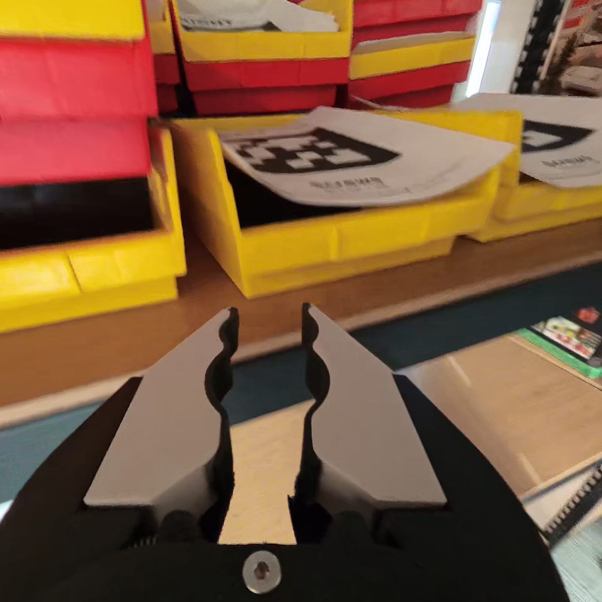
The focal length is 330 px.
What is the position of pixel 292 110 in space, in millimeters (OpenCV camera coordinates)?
(-18, -242, 471)

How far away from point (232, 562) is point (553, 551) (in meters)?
1.616

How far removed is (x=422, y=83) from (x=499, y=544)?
612mm

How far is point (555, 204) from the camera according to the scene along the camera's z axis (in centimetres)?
33.1

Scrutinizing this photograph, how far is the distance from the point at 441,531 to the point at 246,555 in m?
0.034

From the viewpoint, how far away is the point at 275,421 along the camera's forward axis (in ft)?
2.532

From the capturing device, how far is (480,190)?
27.7cm

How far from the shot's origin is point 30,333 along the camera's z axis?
0.189 m

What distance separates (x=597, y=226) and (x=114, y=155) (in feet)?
1.439

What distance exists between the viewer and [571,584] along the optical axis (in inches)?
41.26

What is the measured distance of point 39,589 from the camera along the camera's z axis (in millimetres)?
43

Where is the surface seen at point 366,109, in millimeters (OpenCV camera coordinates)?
(87, -269, 533)

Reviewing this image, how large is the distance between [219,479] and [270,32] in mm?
477

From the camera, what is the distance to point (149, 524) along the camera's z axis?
56 millimetres

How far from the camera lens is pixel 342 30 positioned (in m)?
0.455

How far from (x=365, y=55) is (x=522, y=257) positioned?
354mm

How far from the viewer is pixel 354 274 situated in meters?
0.265

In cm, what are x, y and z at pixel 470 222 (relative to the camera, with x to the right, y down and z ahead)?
(12.4, -5.5, 27.4)
